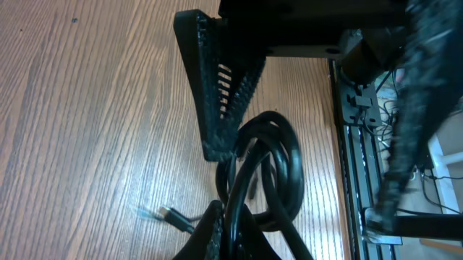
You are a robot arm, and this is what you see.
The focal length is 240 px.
Is 20 cm more than the distance from the fingertips to the loose plug @ (x=170, y=215)?
A) No
B) Yes
A) No
